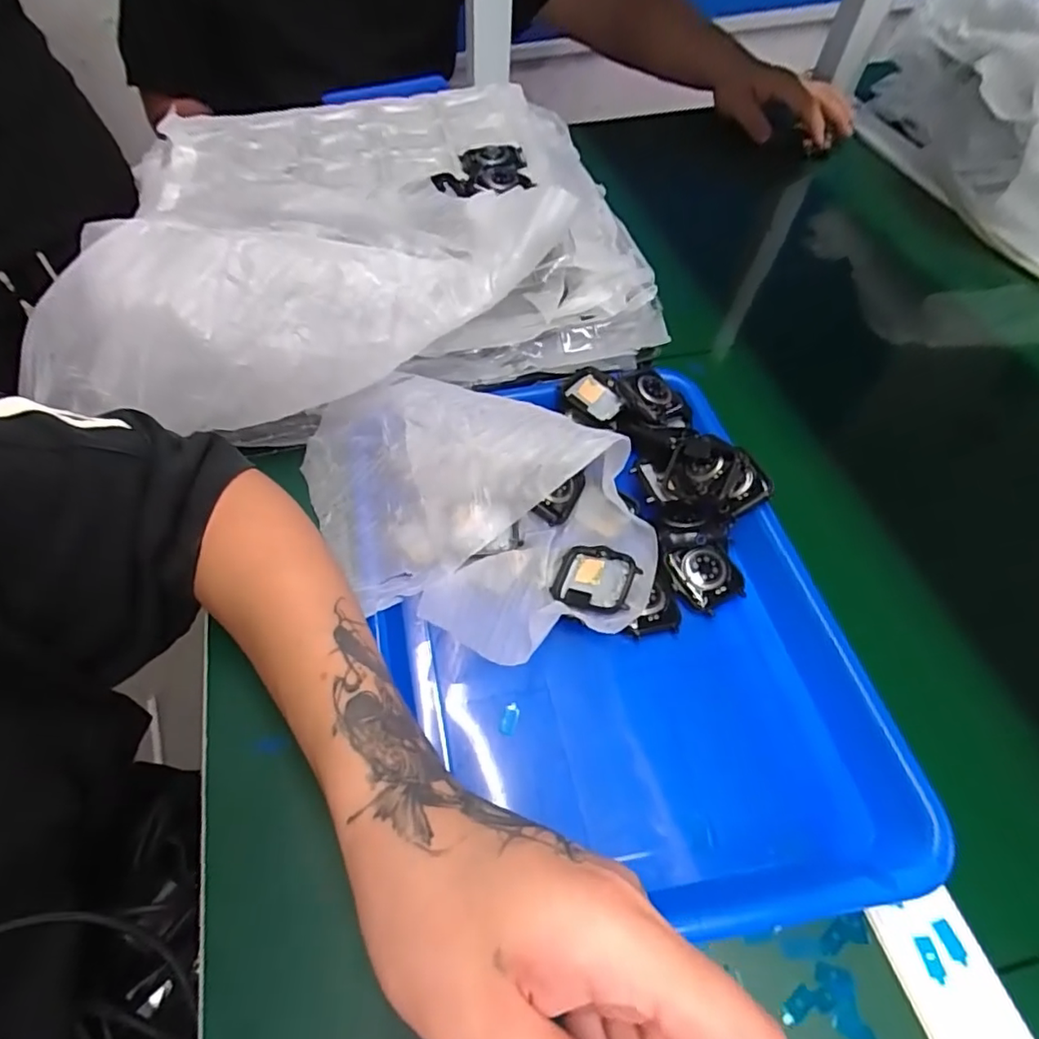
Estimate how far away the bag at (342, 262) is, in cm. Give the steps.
Opposite edges: (20, 353), (655, 279)
Physical size ~ 48.5 cm
Size in pixels = sqrt((655 - 20)**2 + (353 - 279)**2) = 639 px
Focal length ~ 580 px
Depth = focal length * physical size / size in pixels = 580 * 48.5 / 639 = 44.0 cm
